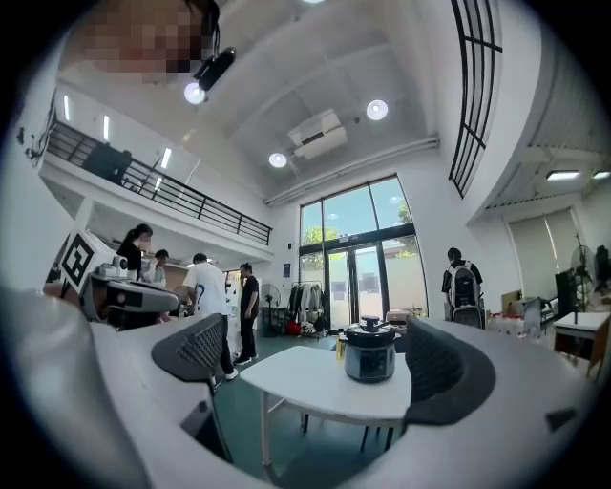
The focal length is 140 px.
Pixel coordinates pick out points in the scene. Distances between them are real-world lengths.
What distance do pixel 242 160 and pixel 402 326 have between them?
8266 millimetres

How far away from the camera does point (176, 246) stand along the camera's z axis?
15.223ft

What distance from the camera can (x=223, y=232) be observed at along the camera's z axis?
474.2cm

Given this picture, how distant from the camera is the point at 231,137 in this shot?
15.528 feet

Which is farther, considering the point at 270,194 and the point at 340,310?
the point at 270,194

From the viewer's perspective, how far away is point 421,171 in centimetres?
377.5

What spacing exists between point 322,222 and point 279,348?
4.708 meters

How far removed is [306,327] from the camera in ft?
14.442

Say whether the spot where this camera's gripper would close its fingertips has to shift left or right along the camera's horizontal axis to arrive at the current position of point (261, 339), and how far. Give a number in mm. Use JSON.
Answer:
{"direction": "left", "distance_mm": 1468}

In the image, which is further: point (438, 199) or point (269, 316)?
point (269, 316)

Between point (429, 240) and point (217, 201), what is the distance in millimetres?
7067

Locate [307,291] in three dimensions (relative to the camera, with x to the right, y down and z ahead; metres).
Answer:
(-0.018, 1.410, 4.569)

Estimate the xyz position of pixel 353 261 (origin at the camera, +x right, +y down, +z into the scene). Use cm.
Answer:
(151.8, 43.4, 471.4)

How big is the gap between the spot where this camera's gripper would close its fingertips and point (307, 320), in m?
5.115

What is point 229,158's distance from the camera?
5.230 meters

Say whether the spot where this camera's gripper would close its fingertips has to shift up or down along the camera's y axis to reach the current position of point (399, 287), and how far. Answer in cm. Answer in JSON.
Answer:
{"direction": "down", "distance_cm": 106.2}

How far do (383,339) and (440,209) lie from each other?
15.445ft

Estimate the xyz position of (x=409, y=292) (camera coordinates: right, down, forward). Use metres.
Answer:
(2.830, 1.250, 3.497)

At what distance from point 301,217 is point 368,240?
3341 millimetres

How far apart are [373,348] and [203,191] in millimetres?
6304

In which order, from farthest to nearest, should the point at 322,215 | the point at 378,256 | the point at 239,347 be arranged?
the point at 322,215 > the point at 378,256 > the point at 239,347

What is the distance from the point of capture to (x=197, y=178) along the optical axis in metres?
4.294

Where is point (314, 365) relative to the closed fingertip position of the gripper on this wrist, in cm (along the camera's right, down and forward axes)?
(4.8, 73.2, 70.7)

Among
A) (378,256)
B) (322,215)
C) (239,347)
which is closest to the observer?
(239,347)

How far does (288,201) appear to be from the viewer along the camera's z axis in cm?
696.6

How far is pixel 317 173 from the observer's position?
234.04 inches

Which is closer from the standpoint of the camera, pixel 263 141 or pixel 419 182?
pixel 419 182
